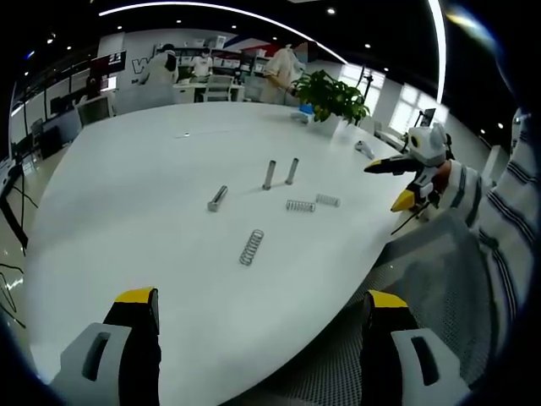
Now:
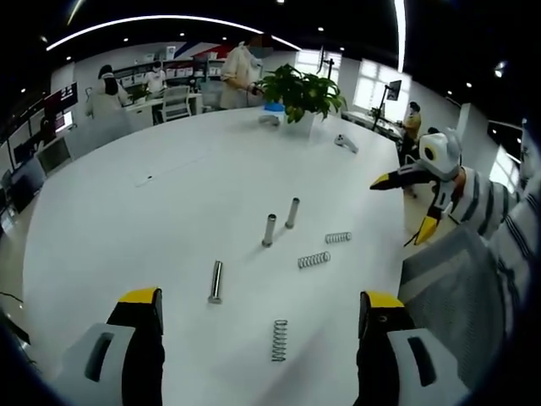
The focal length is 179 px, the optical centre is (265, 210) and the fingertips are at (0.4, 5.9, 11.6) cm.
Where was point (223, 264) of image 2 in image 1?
[228, 189]
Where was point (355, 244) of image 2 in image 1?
[342, 210]
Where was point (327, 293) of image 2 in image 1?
[305, 232]
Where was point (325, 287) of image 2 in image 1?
[305, 227]
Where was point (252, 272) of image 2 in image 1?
[248, 201]
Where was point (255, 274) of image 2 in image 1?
[250, 202]
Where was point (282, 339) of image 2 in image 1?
[255, 248]
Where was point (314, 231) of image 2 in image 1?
[308, 190]
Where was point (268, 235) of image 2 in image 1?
[268, 179]
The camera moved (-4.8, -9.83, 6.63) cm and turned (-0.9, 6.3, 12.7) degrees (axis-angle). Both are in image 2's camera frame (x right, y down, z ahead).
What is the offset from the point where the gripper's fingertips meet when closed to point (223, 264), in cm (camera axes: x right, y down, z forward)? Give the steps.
In image 1: (228, 189)
Lens distortion: small
Without the rotation = (228, 189) rotated by (0.9, -6.3, -12.7) degrees = (203, 197)
Parallax in y = 197 - 264 = -67 px
Pixels from centre = 197 - 210 = -13 px
Depth = (focal length · move down - pixels from centre · move ahead) / parallax = (179 · (-9.83) - (-13) · 6.63) / (-67) = (-1759.57 - (-86.19)) / (-67) = -1673.38 / (-67) = 25.0 cm
Right of the camera ≈ -6.1 cm
Down from the camera ≈ 8.0 cm
From the fingertips = (right, down, depth) - fingertips = (-6.1, 8.0, 25.0) - (0.4, 5.9, 11.6) = (-6.5, 2.1, 13.4) cm
Would the fingertips close on that exact spot? no
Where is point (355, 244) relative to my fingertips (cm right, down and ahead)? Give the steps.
In image 1: (342, 210)
Lens distortion: too large to triangulate
Depth ≈ 29.8 cm
Right of the camera ≈ 16.8 cm
Down from the camera ≈ 6.3 cm
From the fingertips = (right, down, depth) - fingertips = (16.8, 6.3, 29.8) - (0.4, 5.9, 11.6) = (16.4, 0.4, 18.2) cm
Would the fingertips close on that exact spot? no
